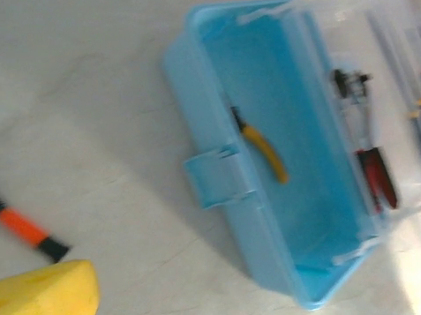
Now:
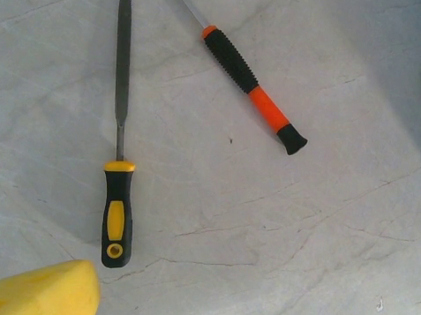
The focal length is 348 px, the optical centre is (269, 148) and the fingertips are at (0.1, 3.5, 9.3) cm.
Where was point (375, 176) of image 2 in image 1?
[152, 259]
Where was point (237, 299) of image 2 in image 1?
out of view
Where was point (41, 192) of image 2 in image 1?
out of view
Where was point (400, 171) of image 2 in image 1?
[175, 249]
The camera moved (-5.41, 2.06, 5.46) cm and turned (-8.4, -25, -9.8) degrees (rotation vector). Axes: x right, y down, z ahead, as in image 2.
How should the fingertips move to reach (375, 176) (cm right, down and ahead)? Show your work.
Same point in image 1: (152, 259)
Lens distortion: small
Without the rotation = (152, 259) rotated by (8.4, 25, 9.8) degrees = (297, 193)
Shift in x = 297 - 375 = -78 px
Pixels from centre = 297 - 269 = 28 px
Depth = (focal length * move right - pixels from centre * move ahead) / shift = (348 * (-5.41) - 28 * 5.46) / (-78) = (-1882.68 - 152.88) / (-78) = -2035.56 / (-78) = 26.1 cm
Right of the camera = (x - centre x) * depth / focal length = (375 - 269) * 26.1 / 348 = 8.0 cm
Down from the camera = (y - centre y) * depth / focal length = (176 - 148) * 26.1 / 348 = 2.1 cm
From the fingertips = (right, down, depth) - fingertips = (8.0, 2.1, 26.1) - (0.1, 3.5, 9.3) = (7.9, -1.4, 16.8) cm
Would the fingertips close on that exact spot? no
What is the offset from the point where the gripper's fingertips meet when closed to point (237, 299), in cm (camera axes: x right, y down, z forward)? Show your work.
Same point in image 1: out of view, so can't triangulate
Estimated depth ~ 22.9 cm
Right of the camera = (x - centre x) * depth / focal length = (237 - 269) * 22.9 / 348 = -2.1 cm
Down from the camera = (y - centre y) * depth / focal length = (299 - 148) * 22.9 / 348 = 9.9 cm
From the fingertips = (right, down, depth) - fingertips = (-2.1, 9.9, 22.9) - (0.1, 3.5, 9.3) = (-2.2, 6.4, 13.6) cm
Would the fingertips close on that exact spot? no
